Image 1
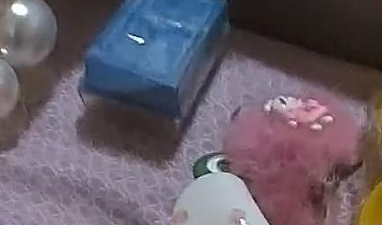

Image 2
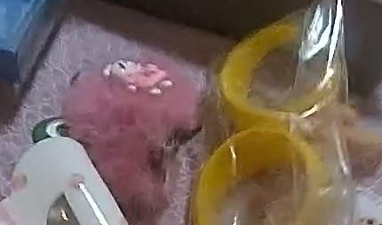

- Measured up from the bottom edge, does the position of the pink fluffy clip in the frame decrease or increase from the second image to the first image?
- decrease
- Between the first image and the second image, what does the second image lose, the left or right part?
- left
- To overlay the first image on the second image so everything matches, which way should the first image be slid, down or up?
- up
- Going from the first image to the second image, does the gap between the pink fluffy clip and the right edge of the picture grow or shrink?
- grow
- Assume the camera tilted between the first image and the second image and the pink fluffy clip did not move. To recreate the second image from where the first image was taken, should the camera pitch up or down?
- down
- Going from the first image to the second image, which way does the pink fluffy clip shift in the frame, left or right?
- left
